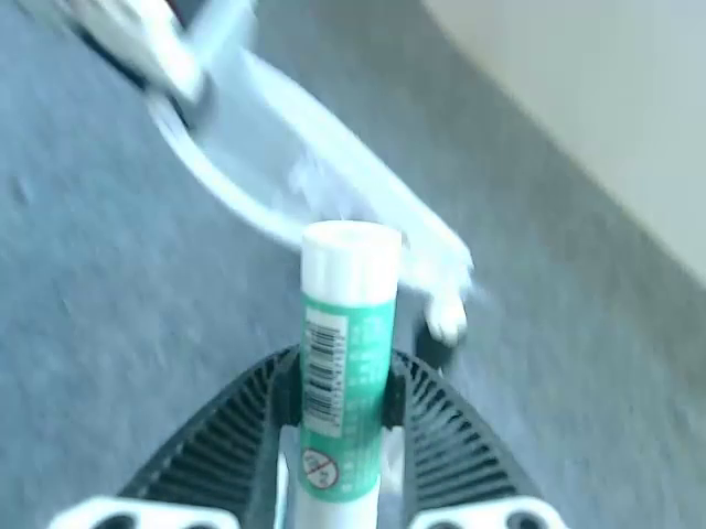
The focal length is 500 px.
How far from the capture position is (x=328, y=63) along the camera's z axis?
0.482 metres

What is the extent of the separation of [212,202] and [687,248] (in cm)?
39.4

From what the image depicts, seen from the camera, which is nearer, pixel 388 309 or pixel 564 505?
pixel 388 309

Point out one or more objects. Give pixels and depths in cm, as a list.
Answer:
- glue stick (348,314): 10.5 cm

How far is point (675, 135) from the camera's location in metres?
0.411

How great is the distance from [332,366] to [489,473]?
40 millimetres

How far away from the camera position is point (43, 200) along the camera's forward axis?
1.030 ft

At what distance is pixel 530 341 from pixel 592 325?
5.7 centimetres

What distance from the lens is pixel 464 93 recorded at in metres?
0.511

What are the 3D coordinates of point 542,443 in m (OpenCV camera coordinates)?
(0.104, 0.106, 0.295)

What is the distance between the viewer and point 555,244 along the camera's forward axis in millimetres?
404

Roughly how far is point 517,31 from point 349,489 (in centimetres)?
51.1

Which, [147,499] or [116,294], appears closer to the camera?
[147,499]

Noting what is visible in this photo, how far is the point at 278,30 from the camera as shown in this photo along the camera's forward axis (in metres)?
0.495

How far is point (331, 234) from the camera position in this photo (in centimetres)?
10.7

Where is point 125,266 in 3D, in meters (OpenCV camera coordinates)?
(-0.145, 0.001, 0.301)

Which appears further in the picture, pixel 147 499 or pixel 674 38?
pixel 674 38

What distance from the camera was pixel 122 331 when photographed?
0.909 ft
